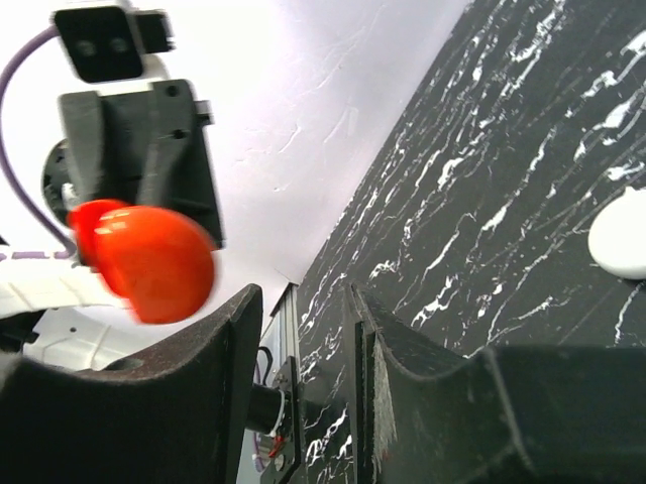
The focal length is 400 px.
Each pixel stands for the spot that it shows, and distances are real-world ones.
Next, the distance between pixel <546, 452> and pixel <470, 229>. Around 14.1 inches, point to point.
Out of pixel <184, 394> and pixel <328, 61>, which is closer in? That would be pixel <184, 394>.
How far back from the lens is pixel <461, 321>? It's 12.8 inches away.
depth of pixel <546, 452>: The camera is 1.2 inches from pixel <546, 452>.
